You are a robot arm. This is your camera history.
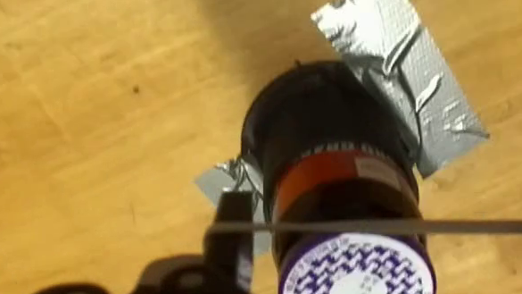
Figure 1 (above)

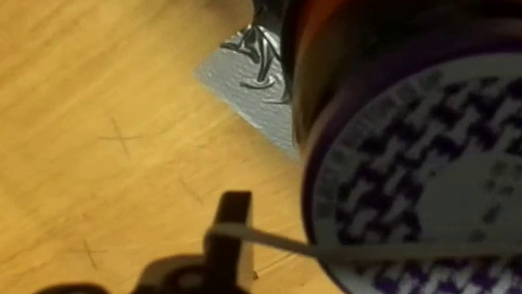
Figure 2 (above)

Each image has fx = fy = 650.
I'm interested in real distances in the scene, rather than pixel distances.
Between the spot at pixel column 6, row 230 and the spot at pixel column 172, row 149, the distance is 9.3 cm.
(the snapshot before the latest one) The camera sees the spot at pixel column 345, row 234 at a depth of 25.0 cm.
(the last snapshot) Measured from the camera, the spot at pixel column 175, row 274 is 11.8 cm away.
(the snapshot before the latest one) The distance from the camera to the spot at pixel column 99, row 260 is 43.9 cm.
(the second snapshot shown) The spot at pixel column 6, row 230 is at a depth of 31.2 cm.
